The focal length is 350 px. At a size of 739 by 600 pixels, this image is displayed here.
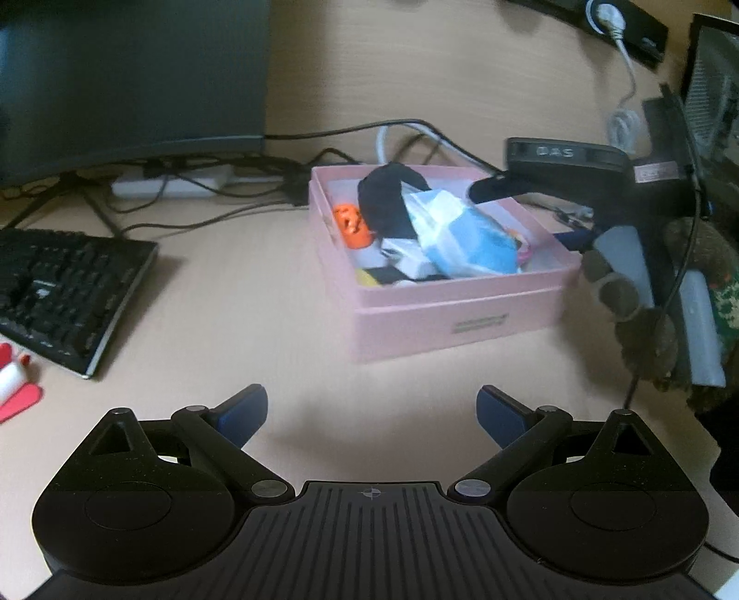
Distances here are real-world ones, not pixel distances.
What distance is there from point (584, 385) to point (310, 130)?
0.440 metres

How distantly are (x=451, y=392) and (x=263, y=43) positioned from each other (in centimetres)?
34.2

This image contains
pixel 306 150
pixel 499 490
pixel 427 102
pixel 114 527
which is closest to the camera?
pixel 114 527

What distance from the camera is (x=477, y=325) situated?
10.08 inches

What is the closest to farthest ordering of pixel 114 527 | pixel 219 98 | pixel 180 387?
pixel 114 527, pixel 180 387, pixel 219 98

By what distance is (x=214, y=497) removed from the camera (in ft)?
0.180

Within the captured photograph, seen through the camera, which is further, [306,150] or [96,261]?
[306,150]

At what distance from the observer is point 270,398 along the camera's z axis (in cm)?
22.2

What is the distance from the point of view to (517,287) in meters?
0.238

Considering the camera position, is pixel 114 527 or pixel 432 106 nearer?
pixel 114 527

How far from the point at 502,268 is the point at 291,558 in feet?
0.789

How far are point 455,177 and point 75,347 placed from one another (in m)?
0.408

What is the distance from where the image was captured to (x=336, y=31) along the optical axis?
13.03 inches

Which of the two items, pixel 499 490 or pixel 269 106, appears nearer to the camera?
pixel 499 490

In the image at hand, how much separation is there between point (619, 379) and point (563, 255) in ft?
0.420

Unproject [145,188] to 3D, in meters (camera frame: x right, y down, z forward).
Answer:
(-0.317, -0.166, 0.393)

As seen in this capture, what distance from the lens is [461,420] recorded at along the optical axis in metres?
0.222

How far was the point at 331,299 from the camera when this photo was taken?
0.296m

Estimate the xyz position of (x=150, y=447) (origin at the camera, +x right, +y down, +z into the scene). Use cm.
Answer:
(-5.3, 3.4, 6.6)

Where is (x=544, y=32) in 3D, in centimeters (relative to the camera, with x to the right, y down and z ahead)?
(23.3, -36.5, 30.7)

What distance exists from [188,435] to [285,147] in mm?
447

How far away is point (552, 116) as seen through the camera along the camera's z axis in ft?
1.280

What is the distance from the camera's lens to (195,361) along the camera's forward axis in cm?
23.4
